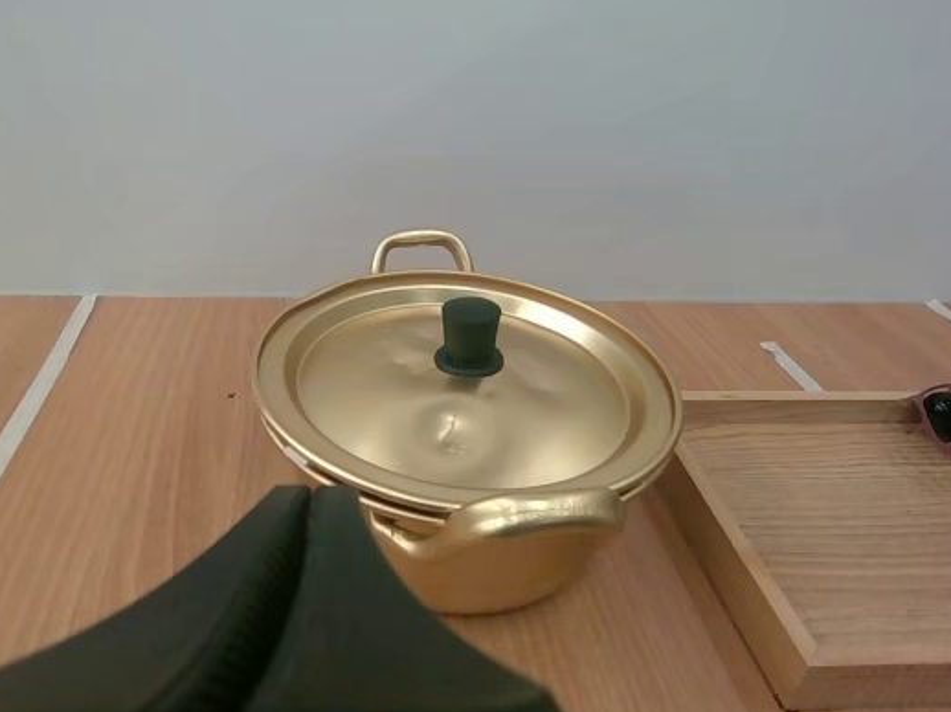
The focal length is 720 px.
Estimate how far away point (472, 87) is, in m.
0.430
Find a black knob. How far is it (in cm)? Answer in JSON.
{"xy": [469, 340], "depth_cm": 27.3}
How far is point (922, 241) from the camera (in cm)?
50.7
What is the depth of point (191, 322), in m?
0.464
